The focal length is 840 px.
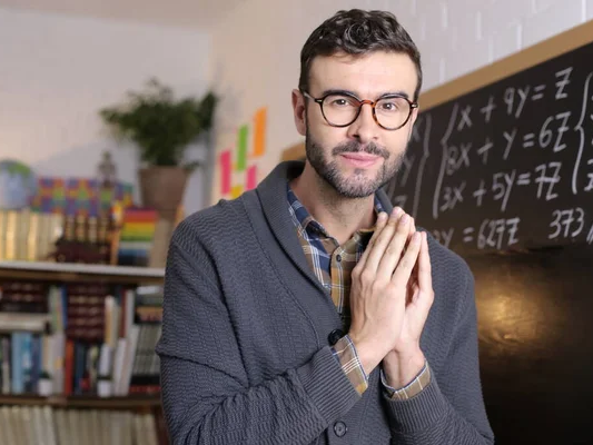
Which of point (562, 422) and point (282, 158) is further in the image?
point (282, 158)

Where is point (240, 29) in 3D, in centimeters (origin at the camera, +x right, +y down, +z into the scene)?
(-32, -111, 481)

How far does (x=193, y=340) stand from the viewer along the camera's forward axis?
51.3 inches

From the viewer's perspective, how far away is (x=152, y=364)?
4223 mm

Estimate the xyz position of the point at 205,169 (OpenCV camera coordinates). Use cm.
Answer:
(-58, -34, 532)

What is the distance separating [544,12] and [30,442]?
118 inches

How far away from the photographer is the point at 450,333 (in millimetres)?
1471

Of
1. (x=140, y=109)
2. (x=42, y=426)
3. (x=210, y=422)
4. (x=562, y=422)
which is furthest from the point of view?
(x=140, y=109)

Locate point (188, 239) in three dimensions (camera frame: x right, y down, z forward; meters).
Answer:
(-0.18, 0.03, 1.40)

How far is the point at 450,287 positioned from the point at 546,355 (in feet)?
2.32

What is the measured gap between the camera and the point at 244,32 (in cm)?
474

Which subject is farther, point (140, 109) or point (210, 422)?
point (140, 109)

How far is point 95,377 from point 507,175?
254 centimetres

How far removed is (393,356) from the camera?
1.32 m

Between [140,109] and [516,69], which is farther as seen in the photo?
[140,109]

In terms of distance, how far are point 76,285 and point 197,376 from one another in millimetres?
3009

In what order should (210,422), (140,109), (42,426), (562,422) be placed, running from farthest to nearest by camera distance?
1. (140,109)
2. (42,426)
3. (562,422)
4. (210,422)

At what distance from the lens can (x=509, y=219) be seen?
2.28 metres

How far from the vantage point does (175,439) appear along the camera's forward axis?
1.27m

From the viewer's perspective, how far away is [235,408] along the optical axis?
1.24m

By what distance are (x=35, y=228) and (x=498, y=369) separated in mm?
2755

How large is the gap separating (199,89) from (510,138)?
3.31 m

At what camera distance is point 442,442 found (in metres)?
1.34
